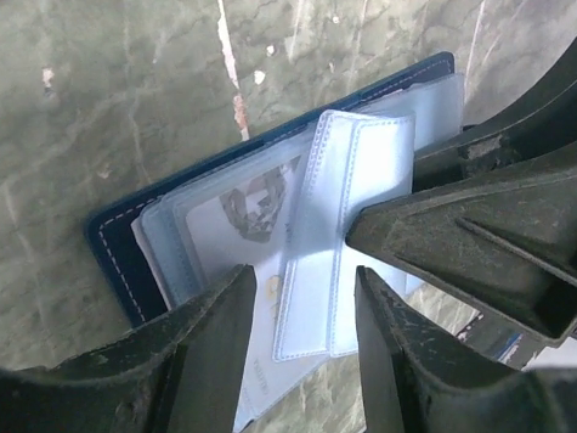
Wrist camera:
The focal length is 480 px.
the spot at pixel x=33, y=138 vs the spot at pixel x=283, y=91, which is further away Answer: From the camera's viewpoint, the farther of the spot at pixel x=33, y=138 and the spot at pixel x=283, y=91 is the spot at pixel x=283, y=91.
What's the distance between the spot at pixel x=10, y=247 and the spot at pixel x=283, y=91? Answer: As the crow flies, the spot at pixel x=10, y=247 to the spot at pixel x=283, y=91 is 0.089 meters.
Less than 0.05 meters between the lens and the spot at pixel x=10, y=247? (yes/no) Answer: no
